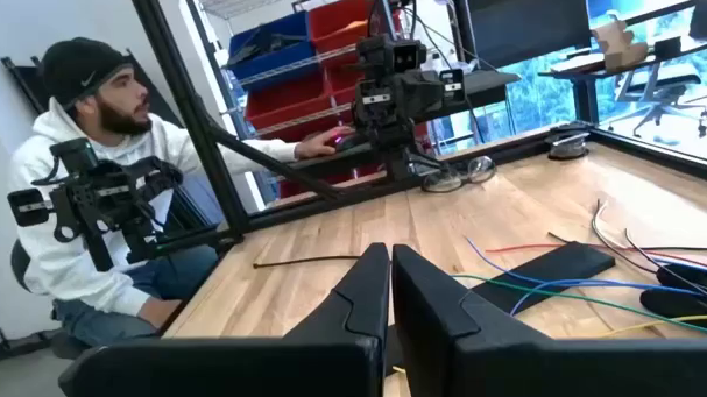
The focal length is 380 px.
Question: What's the camera's distance to the spot at pixel (205, 226)?
Answer: 869mm

Question: What's the depth to the spot at pixel (548, 273)?
Answer: 390mm

Question: Estimate the depth separation of the spot at pixel (251, 268) relative to the spot at pixel (666, 186).
Answer: 155mm

Question: Tell me the distance from the viewpoint to the spot at pixel (544, 221).
Answer: 487mm

Question: Which is nearer in depth, the spot at pixel (198, 199) or the spot at pixel (510, 307)?
Answer: the spot at pixel (510, 307)

Question: From the spot at pixel (544, 221), how far is the spot at pixel (666, 186)?
Answer: 159mm

